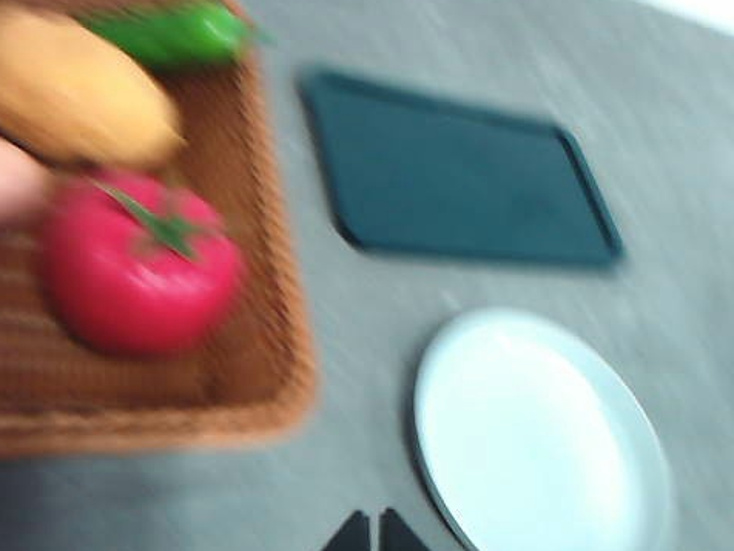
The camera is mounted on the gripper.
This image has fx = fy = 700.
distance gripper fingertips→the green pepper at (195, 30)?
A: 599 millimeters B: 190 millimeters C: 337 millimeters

C

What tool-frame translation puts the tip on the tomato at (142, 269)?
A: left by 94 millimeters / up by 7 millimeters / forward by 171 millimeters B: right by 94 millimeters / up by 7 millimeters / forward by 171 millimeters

A

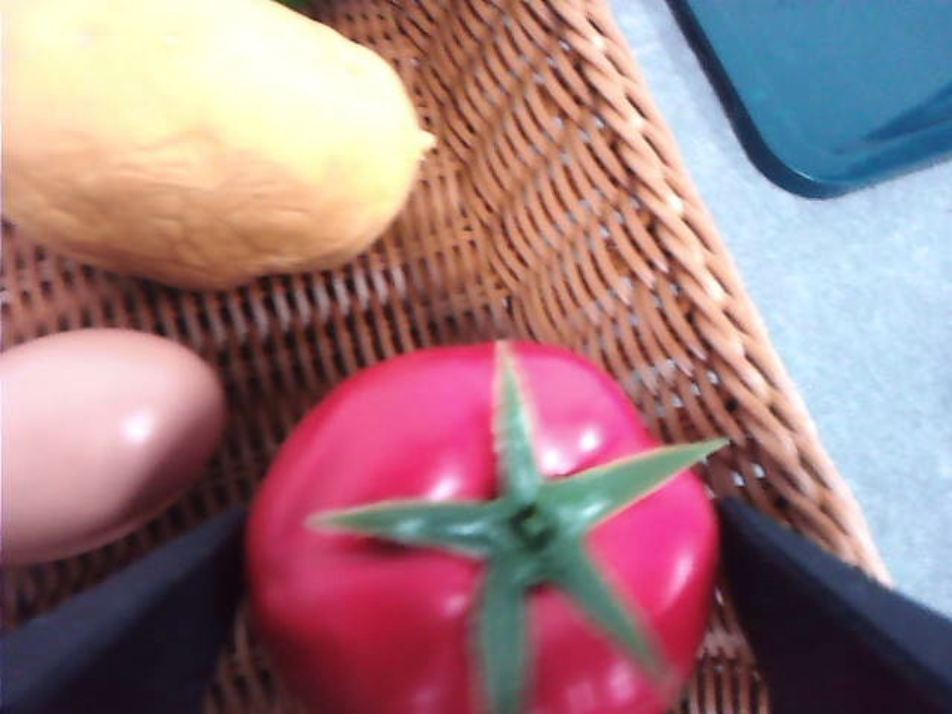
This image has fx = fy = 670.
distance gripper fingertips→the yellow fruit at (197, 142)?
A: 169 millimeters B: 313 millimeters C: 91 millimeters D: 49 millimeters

C

